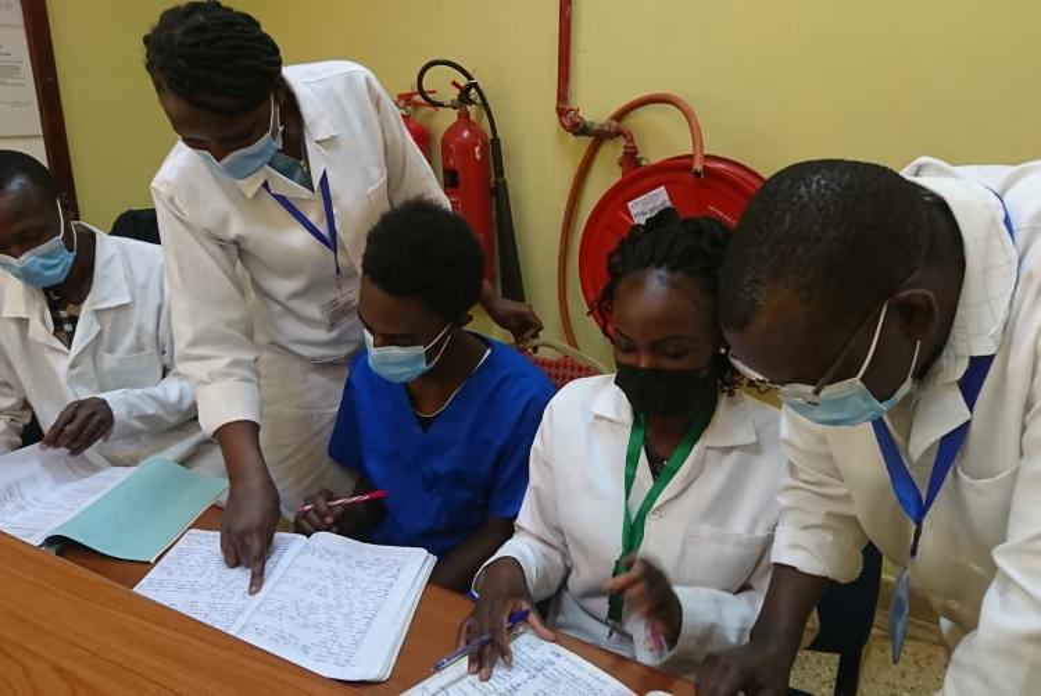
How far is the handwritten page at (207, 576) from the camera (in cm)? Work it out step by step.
Opposite edges: (133, 588), (307, 539)
Actual size ≈ 26.8 cm
Apparent size = √((307 - 133)² + (588 - 539)²) = 181 px
Focal length ≈ 760 px
Distance from the camera = focal length · actual size / apparent size = 760 · 26.8 / 181 = 112.5 cm
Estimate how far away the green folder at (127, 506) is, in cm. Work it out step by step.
Opposite edges: (49, 539), (226, 485)
Actual size ≈ 31.8 cm
Apparent size = √((226 - 49)² + (539 - 485)²) = 185 px
Distance from the camera = focal length · actual size / apparent size = 760 · 31.8 / 185 = 130.6 cm
